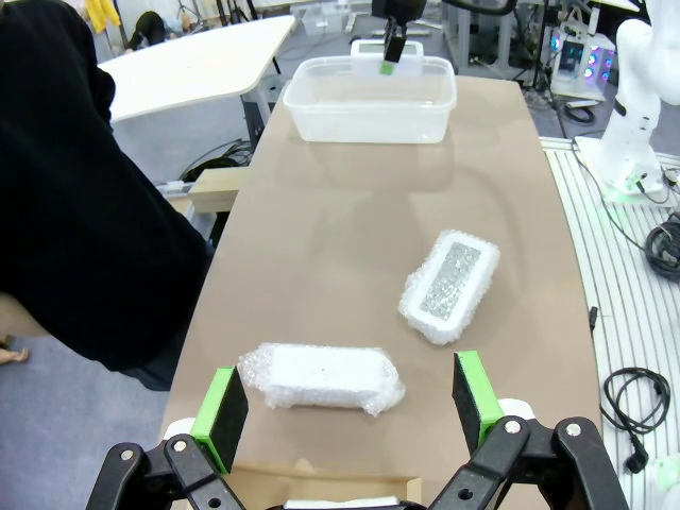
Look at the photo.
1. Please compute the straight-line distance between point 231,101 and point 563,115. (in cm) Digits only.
229.1
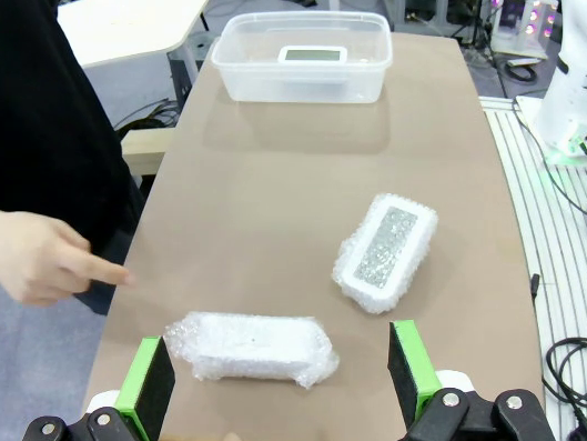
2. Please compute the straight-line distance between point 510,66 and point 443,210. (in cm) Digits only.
218.1
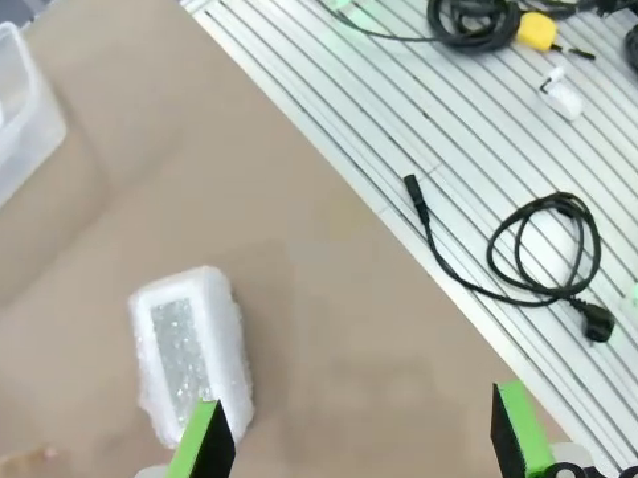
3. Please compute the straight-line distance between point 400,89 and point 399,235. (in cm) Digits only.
21.2
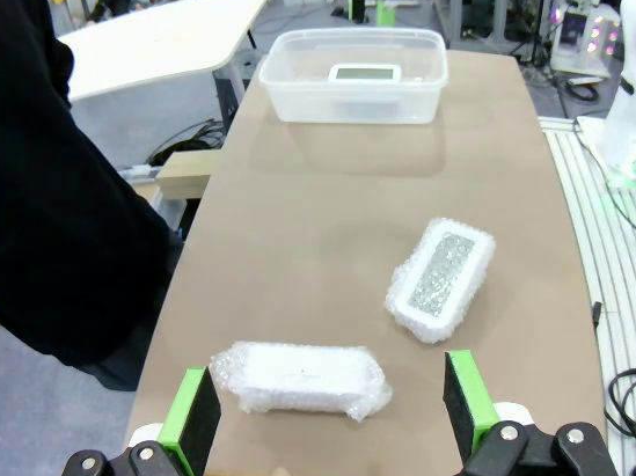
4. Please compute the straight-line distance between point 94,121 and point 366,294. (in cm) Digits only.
273.1
